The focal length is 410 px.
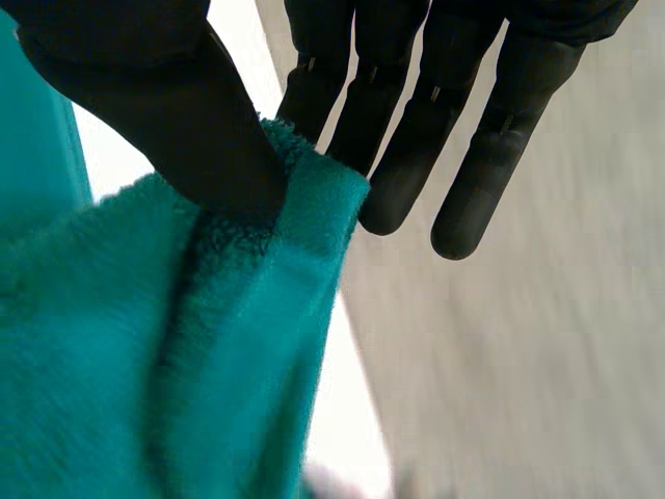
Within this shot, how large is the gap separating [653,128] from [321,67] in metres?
0.551

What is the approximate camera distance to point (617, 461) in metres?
0.493

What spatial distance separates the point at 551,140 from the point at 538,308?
0.728ft

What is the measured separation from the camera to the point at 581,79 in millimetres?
529

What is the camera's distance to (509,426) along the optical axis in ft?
1.766

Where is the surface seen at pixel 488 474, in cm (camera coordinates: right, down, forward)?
(21.5, 30.6, 54.4)

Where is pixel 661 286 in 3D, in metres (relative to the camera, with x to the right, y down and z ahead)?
(0.399, 0.048, 0.486)

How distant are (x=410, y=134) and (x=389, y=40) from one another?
0.094ft

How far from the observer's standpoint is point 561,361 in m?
0.520

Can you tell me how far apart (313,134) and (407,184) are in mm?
34

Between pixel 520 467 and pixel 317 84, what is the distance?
1.917ft

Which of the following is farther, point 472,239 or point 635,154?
point 635,154

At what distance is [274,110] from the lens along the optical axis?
0.628 metres

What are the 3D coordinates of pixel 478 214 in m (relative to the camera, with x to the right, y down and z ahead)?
(0.043, -0.009, 0.119)

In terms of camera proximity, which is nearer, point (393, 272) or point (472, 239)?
point (472, 239)

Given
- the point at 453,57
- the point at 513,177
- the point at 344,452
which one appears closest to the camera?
the point at 453,57

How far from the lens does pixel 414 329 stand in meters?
0.591

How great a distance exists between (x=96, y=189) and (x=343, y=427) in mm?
378

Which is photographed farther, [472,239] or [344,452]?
[344,452]

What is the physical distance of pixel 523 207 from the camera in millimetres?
546

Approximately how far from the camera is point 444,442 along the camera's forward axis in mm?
568

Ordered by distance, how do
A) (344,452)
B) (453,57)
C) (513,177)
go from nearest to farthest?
1. (453,57)
2. (344,452)
3. (513,177)

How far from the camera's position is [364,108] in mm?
133
